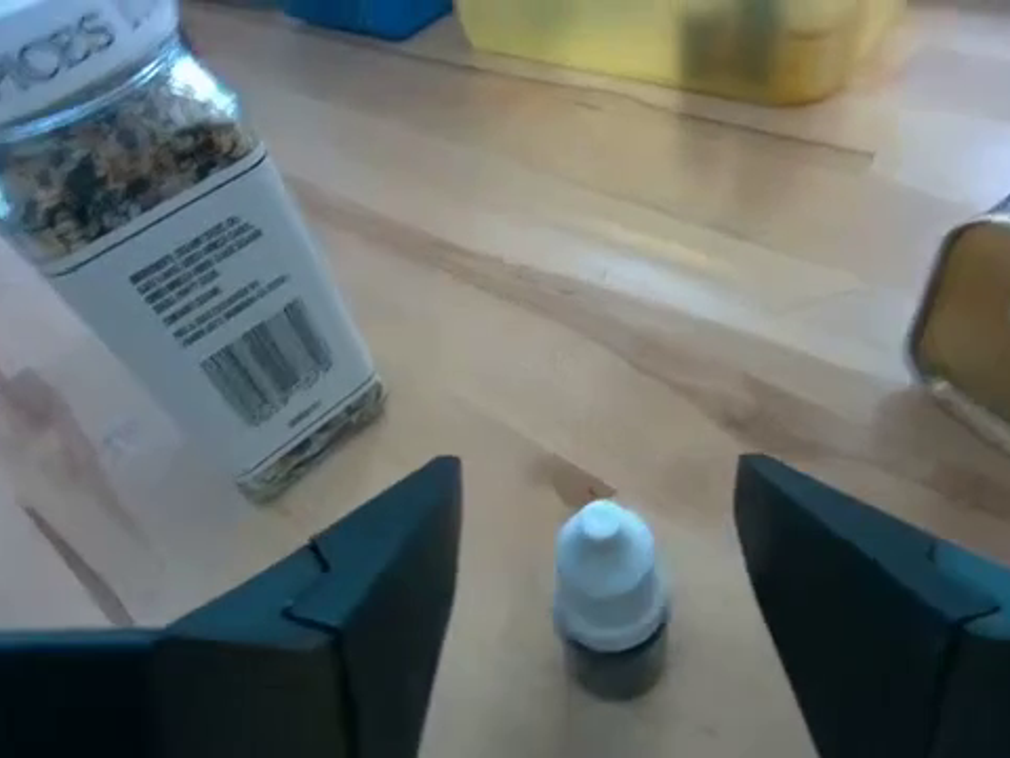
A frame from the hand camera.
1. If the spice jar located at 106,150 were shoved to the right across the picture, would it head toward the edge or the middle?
the middle
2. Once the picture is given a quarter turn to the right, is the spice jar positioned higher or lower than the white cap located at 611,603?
higher
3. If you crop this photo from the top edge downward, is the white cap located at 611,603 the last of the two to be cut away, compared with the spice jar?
yes
